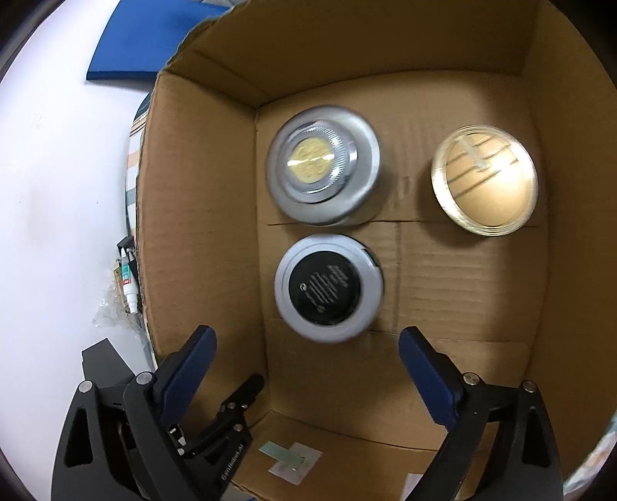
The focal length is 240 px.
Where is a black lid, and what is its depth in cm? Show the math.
Position in the image: (328, 287)
Edge pixels: (324, 251), (324, 325)
Apparent size = 325 - 251 = 74 px
True size ~ 5.2 cm
Distance from the camera = focal length * true size / apparent size = 240 * 5.2 / 74 = 16.9 cm
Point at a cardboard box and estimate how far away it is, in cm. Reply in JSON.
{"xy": [201, 216], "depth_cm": 16.4}
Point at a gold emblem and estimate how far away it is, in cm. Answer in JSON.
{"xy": [322, 166], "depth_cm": 11.7}
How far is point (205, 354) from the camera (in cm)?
9.6
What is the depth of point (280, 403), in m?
0.24
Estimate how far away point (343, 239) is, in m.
0.16
